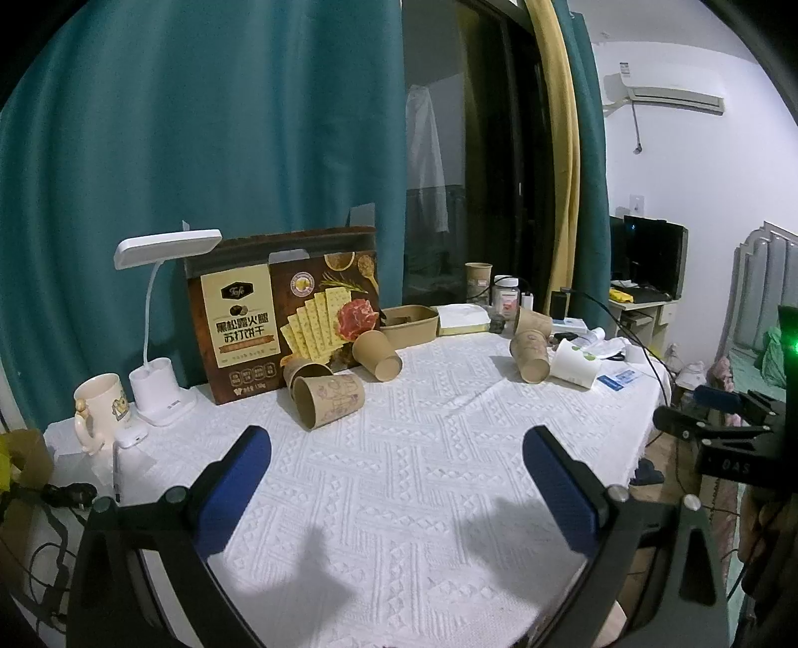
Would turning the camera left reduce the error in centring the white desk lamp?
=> Yes.
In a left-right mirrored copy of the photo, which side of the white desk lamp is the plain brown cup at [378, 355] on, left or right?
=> Left.
